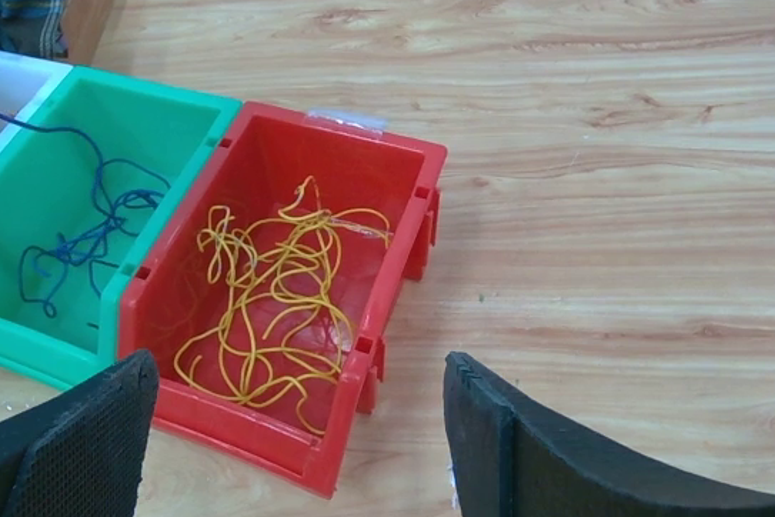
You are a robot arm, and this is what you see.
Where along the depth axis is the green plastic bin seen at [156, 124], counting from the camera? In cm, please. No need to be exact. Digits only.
38

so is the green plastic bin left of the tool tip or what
yes

